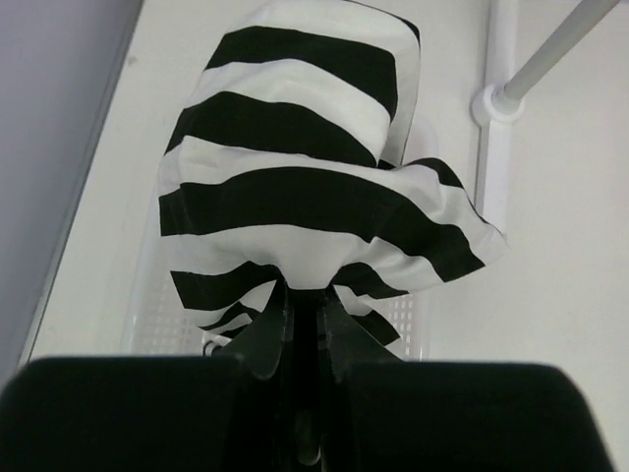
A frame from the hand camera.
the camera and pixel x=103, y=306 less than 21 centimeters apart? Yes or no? No
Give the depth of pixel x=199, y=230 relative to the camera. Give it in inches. Approx. 5.4 inches
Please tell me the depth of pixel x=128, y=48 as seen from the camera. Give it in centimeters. Approx. 52.0 centimeters
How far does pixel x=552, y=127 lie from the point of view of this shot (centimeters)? Approx. 48.4 centimeters
